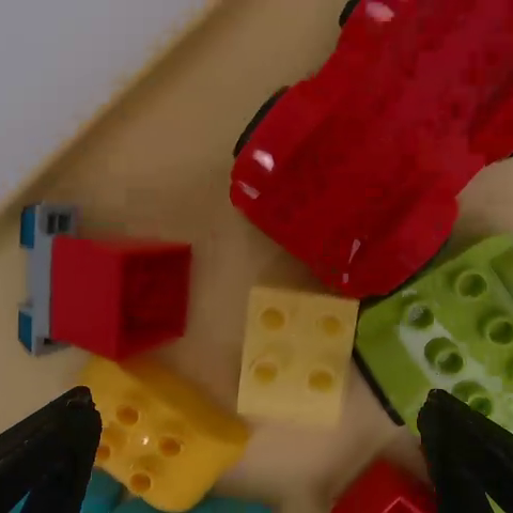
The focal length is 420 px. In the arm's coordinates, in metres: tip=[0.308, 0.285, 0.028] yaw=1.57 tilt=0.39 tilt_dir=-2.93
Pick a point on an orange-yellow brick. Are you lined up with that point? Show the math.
Orange-yellow brick: pixel (164, 432)
Where the gripper would land: (266, 364)
Error right in the picture ≈ -0.033 m
Error up in the picture ≈ -0.024 m
Picture right, in the arm's axes = (cos(yaw), sin(yaw)) = (cos(1.57), sin(1.57)) = (0.001, 1.000)
Picture up, in the arm's axes = (-sin(yaw), cos(yaw)) = (-1.000, 0.001)
Move = error right * picture right + error up * picture up = -0.033 * (0.001, 1.000) + (-0.024) * (-1.000, 0.001) = (0.024, -0.033) m
New position = tip + move = (0.308, 0.285) + (0.024, -0.033) = (0.332, 0.252) m
Distance to move = sqrt(0.024^2 + (-0.033)^2) = 0.041 m
Lined up (within 0.02 m)? 0.041 >= 0.02, so no
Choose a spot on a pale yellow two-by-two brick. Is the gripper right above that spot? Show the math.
Pale yellow two-by-two brick: pixel (297, 355)
Where the gripper would land: (266, 364)
Error right in the picture ≈ 0.009 m
Error up in the picture ≈ 0.003 m
Picture right, in the arm's axes = (cos(yaw), sin(yaw)) = (cos(1.57), sin(1.57)) = (0.001, 1.000)
Picture up, in the arm's axes = (-sin(yaw), cos(yaw)) = (-1.000, 0.001)
Move = error right * picture right + error up * picture up = 0.009 * (0.001, 1.000) + 0.003 * (-1.000, 0.001) = (-0.003, 0.009) m
New position = tip + move = (0.308, 0.285) + (-0.003, 0.009) = (0.305, 0.294) m
Distance to move = sqrt((-0.003)^2 + 0.009^2) = 0.009 m
Lined up (within 0.02 m)? 0.009 < 0.02, so yes
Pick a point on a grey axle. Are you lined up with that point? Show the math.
Grey axle: pixel (42, 280)
Where the gripper would land: (266, 364)
Error right in the picture ≈ -0.073 m
Error up in the picture ≈ 0.025 m
Picture right, in the arm's axes = (cos(yaw), sin(yaw)) = (cos(1.57), sin(1.57)) = (0.001, 1.000)
Picture up, in the arm's axes = (-sin(yaw), cos(yaw)) = (-1.000, 0.001)
Move = error right * picture right + error up * picture up = -0.073 * (0.001, 1.000) + 0.025 * (-1.000, 0.001) = (-0.025, -0.073) m
New position = tip + move = (0.308, 0.285) + (-0.025, -0.073) = (0.283, 0.212) m
Distance to move = sqrt((-0.025)^2 + (-0.073)^2) = 0.077 m
Lined up (within 0.02 m)? 0.077 >= 0.02, so no
